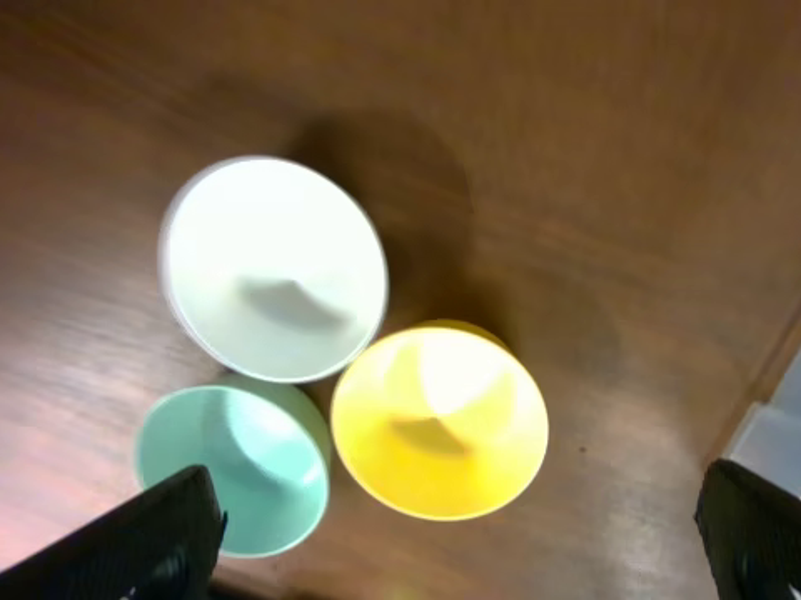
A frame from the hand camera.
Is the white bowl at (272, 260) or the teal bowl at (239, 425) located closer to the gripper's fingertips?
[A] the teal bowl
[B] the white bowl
B
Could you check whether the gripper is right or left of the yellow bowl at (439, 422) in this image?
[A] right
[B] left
A
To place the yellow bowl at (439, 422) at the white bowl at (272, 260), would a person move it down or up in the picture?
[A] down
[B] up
B
